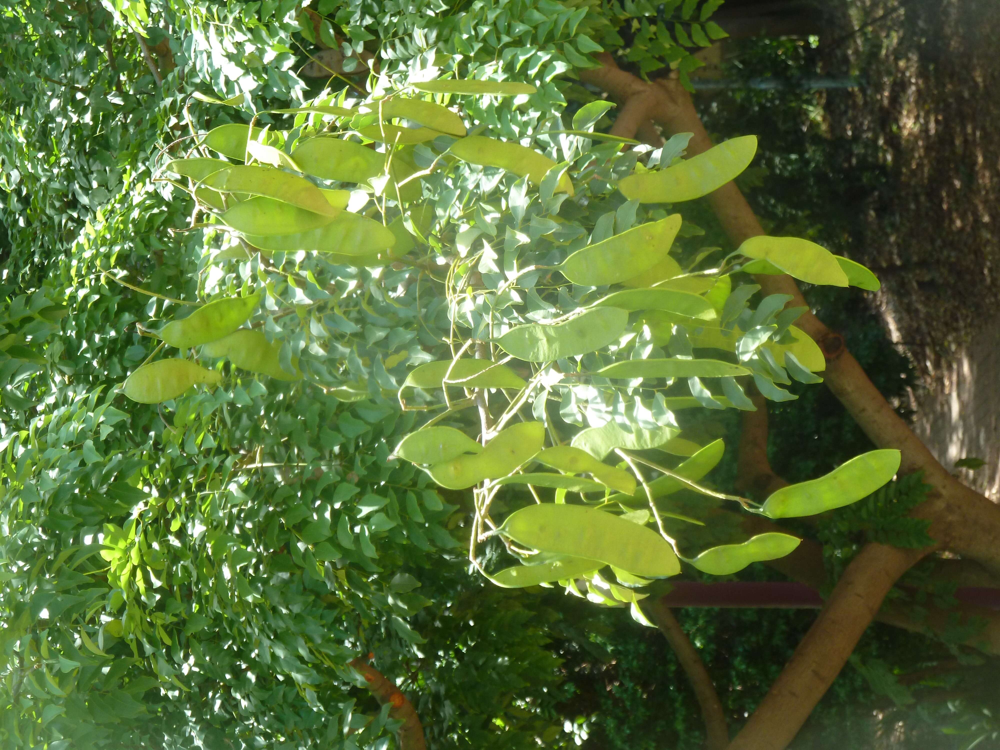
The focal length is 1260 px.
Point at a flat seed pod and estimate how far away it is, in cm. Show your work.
Location: (593, 537)
Endpoints: (507, 517), (679, 563)
Size in the image = √((679 - 507)² + (563 - 517)²) = 178 px
Actual size ≈ 12.0 cm
Distance = focal length × actual size / size in the image = 1260 × 12.0 / 178 = 84.9 cm
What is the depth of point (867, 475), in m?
0.873
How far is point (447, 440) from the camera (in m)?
0.898
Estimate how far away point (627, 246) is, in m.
0.869
